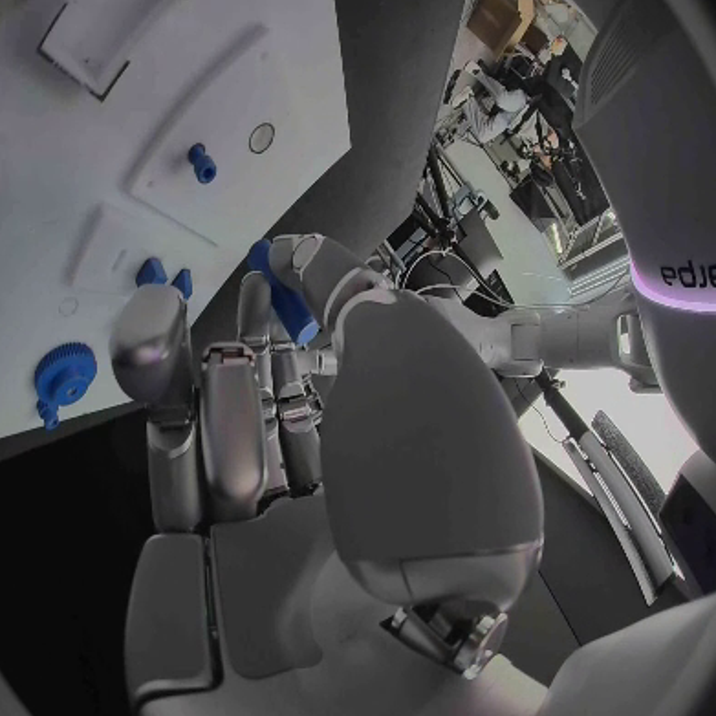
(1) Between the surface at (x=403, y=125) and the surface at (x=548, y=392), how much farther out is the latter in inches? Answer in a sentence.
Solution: It's 12.4 inches deeper.
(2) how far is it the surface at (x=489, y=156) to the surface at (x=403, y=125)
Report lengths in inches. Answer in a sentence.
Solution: They're about 126.7 inches apart.
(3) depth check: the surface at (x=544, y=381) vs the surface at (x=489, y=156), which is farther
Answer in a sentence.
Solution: That's the surface at (x=489, y=156).
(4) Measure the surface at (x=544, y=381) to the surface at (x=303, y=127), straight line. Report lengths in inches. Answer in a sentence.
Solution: It comes to 29.6 inches.
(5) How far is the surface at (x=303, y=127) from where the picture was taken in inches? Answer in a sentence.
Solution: The surface at (x=303, y=127) sits about 6.4 inches away.
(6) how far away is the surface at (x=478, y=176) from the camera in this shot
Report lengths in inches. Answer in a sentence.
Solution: I'd estimate 100.0 inches.
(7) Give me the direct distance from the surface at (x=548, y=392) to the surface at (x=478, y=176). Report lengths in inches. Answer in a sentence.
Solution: The distance is about 112.9 inches.
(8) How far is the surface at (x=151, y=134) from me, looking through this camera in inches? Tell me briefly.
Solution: Approximately 3.1 inches.
